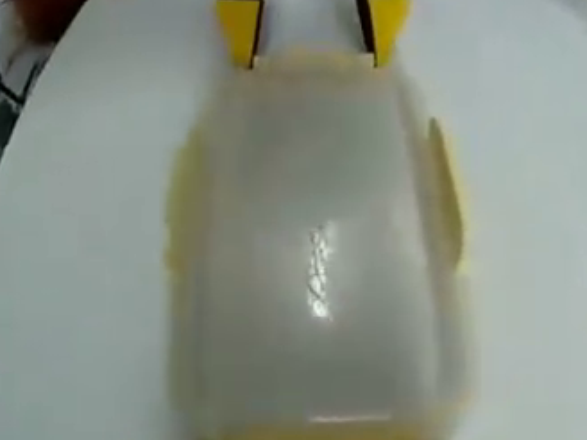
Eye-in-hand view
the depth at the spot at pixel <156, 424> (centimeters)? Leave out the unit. 12.1
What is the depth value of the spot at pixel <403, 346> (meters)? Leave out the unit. 0.124
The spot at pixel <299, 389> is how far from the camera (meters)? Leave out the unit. 0.118
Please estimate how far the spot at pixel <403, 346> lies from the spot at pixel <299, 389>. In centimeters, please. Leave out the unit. 4.0
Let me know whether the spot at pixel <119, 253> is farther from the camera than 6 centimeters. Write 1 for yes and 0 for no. 1
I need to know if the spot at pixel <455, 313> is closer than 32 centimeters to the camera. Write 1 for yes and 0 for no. 1
